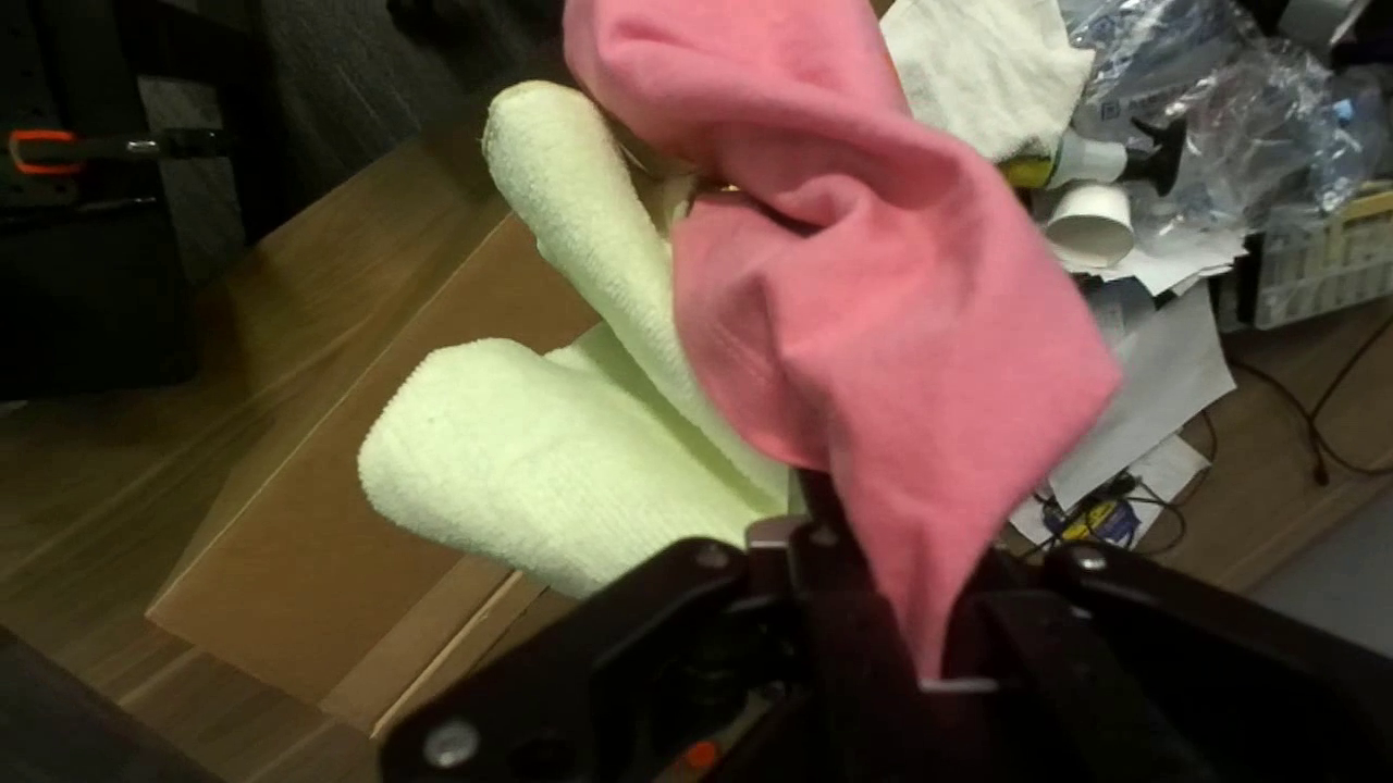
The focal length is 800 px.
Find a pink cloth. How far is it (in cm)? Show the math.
Location: (901, 362)
Edges: (698, 378), (984, 161)
Apparent size = √((984 − 698)² + (378 − 161)²) = 359 px
Physical size ≈ 6.6 cm
Depth = focal length × physical size ÷ apparent size = 800 × 6.6 ÷ 359 = 14.7 cm
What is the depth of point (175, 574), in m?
0.56
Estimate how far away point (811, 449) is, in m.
0.15
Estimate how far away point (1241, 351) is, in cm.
107.8
